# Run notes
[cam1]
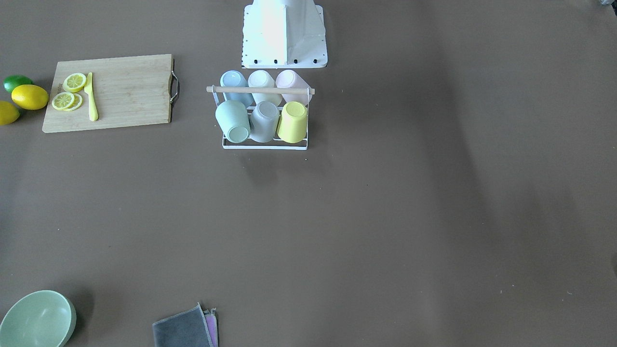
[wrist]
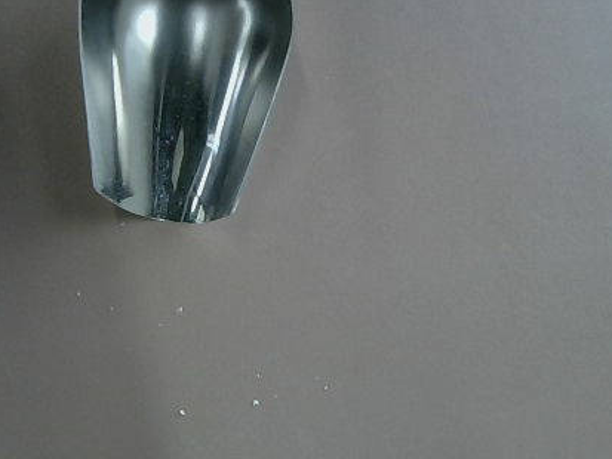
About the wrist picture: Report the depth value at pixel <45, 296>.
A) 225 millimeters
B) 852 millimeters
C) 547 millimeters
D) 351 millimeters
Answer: D
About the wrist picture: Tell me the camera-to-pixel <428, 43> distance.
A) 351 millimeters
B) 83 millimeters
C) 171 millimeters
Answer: A
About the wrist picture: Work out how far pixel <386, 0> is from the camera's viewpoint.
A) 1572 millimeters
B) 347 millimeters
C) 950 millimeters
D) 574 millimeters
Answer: B
